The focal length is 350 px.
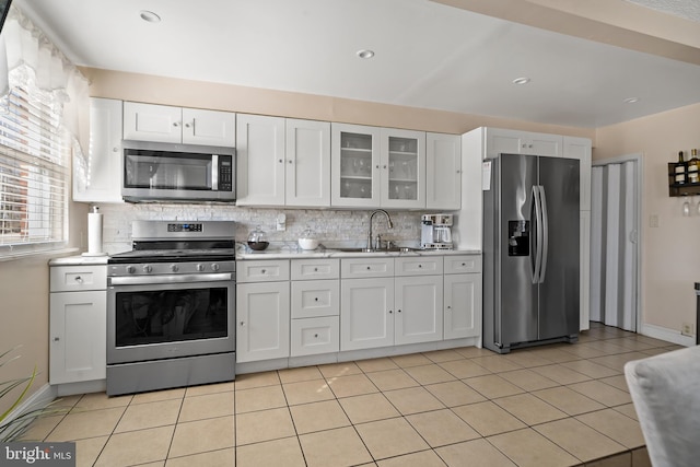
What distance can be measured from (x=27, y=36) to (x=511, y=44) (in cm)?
299

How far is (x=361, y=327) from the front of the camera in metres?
3.11

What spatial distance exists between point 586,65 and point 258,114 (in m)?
2.72

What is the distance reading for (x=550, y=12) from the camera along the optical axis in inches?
67.9

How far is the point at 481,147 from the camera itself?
138 inches

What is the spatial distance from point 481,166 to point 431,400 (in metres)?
2.25

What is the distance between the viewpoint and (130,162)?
9.00 ft

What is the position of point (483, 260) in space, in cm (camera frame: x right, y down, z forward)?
(133, 27, 350)

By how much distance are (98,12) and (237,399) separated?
8.50 feet

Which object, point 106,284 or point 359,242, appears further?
point 359,242

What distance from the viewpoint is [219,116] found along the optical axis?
3.00m

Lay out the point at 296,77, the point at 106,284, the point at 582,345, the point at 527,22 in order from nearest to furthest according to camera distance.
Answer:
the point at 527,22
the point at 106,284
the point at 296,77
the point at 582,345

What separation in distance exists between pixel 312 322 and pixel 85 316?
5.30 ft

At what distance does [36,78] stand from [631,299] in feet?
18.9

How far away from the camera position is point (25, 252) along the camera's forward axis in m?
2.10

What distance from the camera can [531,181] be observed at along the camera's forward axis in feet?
11.0

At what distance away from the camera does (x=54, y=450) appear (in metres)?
1.47

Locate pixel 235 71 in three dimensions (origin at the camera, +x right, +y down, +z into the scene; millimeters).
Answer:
(-944, -1337, 2900)

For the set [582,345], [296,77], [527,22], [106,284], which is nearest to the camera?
[527,22]

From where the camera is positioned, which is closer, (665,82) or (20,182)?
(20,182)

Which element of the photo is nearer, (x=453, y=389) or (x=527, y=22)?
(x=527, y=22)

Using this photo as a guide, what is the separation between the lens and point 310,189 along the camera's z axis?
3.25m

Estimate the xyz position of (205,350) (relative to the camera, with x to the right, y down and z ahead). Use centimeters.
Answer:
(-109, 88, 264)
